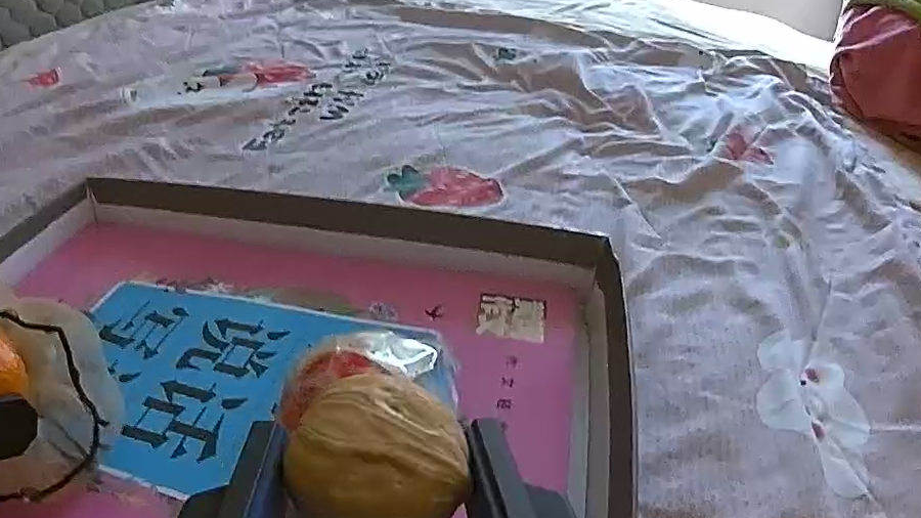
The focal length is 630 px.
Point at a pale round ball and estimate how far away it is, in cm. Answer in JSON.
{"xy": [376, 464], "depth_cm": 9.9}
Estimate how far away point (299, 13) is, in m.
0.792
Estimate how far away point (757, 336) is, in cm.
27.1
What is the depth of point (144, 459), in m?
0.208
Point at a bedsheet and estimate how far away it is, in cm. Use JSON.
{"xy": [847, 413], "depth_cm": 22.9}
